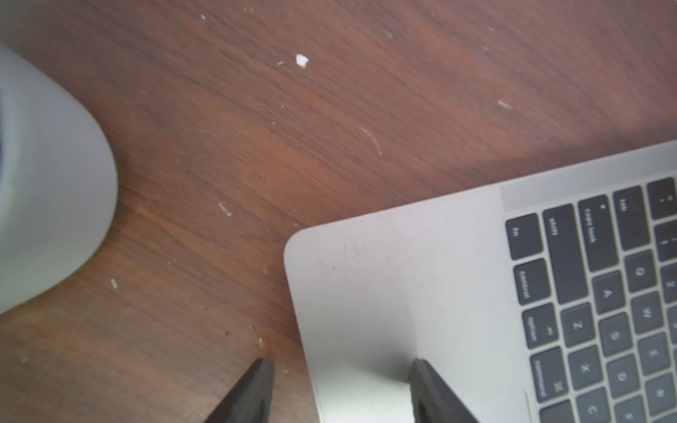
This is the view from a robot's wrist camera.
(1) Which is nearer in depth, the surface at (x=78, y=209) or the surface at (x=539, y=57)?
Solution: The surface at (x=78, y=209).
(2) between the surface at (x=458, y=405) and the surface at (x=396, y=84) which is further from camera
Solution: The surface at (x=396, y=84).
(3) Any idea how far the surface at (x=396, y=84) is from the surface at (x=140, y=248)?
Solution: 12.2 cm.
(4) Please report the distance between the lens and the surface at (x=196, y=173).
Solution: 9.3 cm.
